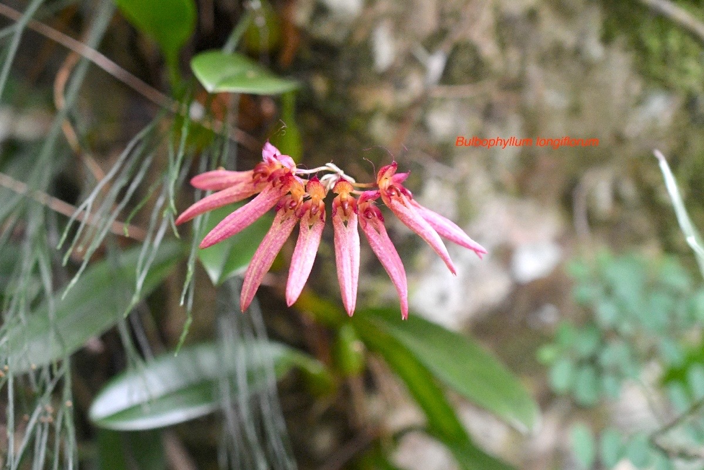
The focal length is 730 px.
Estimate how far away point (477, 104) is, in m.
0.365
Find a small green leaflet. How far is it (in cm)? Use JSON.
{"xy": [237, 75], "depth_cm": 27.8}
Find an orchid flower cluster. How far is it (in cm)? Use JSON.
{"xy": [311, 220], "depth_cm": 17.9}
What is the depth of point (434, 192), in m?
0.364
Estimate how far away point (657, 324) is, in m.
0.322
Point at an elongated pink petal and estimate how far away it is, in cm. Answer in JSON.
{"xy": [388, 258], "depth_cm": 17.7}
